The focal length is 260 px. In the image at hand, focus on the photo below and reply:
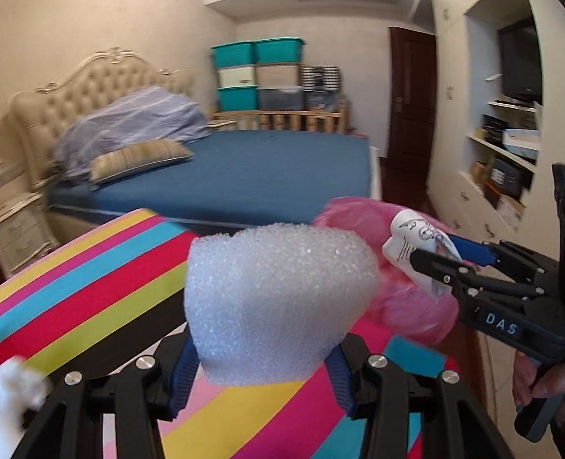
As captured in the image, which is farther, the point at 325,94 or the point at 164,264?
the point at 325,94

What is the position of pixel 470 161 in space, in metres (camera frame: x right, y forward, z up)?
(1.340, 1.434, 0.505)

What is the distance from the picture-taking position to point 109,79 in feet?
5.057

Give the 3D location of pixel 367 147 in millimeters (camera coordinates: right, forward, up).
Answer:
(588, 1655, 566)

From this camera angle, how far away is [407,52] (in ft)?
8.528

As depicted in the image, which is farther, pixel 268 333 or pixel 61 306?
pixel 61 306

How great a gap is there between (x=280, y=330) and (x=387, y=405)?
0.133ft

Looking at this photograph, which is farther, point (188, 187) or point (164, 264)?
point (188, 187)

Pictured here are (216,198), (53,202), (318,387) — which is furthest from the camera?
(53,202)

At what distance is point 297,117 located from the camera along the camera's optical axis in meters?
2.951

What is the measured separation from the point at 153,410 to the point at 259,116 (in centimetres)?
341.6

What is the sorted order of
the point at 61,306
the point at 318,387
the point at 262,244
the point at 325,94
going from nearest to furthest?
the point at 262,244, the point at 318,387, the point at 61,306, the point at 325,94

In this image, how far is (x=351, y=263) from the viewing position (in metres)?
0.070

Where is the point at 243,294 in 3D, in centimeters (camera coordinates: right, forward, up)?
(-1.1, 6.8, -1.8)

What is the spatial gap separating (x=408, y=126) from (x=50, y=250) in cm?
410.2

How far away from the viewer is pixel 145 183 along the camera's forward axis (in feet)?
3.349

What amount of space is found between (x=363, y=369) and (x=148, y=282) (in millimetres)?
284

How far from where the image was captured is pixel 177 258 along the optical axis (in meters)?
0.328

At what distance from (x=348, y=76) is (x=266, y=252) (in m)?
3.994

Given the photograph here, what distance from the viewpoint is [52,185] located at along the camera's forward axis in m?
1.249

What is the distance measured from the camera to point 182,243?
0.359 meters

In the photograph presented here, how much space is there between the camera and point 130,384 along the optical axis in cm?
5.5

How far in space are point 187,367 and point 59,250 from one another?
45.1 centimetres
